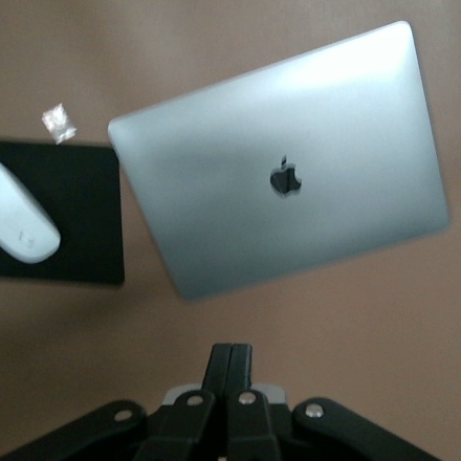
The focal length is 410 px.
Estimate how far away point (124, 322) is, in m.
0.475
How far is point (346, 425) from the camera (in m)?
0.102
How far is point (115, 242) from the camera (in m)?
0.445
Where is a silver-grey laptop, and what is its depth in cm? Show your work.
Pixel: (298, 165)
Edge pixels: (146, 216), (428, 122)
Size in the image = sqrt((428 - 146)^2 + (216 - 122)^2) = 297 px
Real size ≈ 30.1 cm
Distance from the camera = focal length * real size / size in the image = 410 * 30.1 / 297 = 41.6 cm
